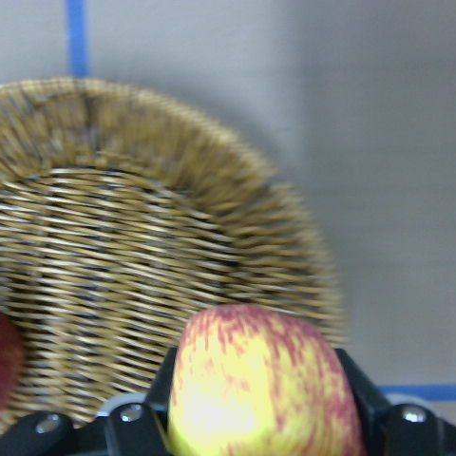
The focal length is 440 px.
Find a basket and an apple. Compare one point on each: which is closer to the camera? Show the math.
Basket: pixel (144, 190), depth ≈ 22.7 cm
Apple: pixel (258, 389), depth ≈ 11.0 cm
Comparison: 11.0 < 22.7
Answer: apple
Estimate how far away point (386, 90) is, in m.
0.219
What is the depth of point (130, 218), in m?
0.228
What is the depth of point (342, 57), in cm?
21.8
